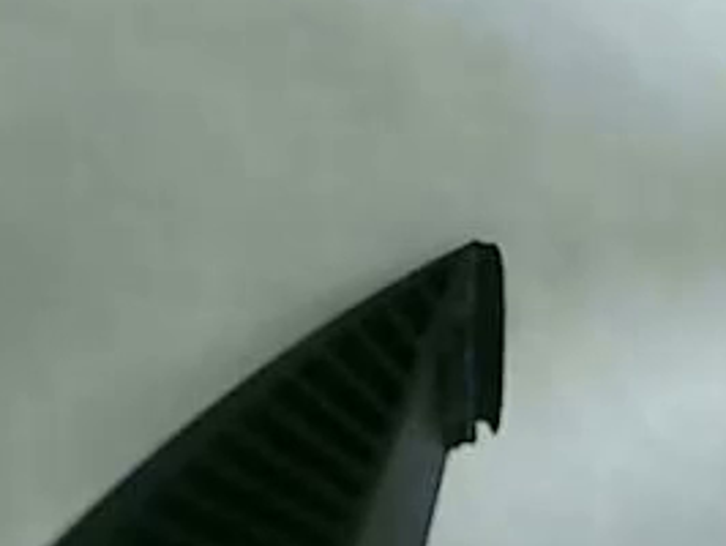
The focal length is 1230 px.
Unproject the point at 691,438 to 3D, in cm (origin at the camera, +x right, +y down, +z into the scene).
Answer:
(3.6, 1.9, 13.5)

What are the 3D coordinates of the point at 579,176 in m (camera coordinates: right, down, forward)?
(0.022, -0.010, 0.126)

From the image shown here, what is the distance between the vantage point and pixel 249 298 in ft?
0.44

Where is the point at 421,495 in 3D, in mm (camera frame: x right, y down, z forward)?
(5, 20, 114)

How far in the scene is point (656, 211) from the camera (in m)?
0.13

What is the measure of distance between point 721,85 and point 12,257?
0.07 metres

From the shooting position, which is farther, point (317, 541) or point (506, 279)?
point (506, 279)

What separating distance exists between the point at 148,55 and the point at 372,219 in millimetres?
28

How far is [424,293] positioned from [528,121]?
0.02 meters

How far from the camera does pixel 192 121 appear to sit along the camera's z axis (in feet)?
0.42

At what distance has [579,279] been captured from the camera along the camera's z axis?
0.13 meters

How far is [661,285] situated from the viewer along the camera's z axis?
129 mm

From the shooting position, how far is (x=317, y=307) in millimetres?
133

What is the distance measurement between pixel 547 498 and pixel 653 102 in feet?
0.15

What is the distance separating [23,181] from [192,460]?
1.71 inches

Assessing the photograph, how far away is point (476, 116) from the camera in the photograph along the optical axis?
125 mm

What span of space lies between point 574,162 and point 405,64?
0.066 feet

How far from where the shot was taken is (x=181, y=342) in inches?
5.36

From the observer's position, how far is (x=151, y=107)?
0.419ft

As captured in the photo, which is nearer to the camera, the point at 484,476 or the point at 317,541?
the point at 317,541
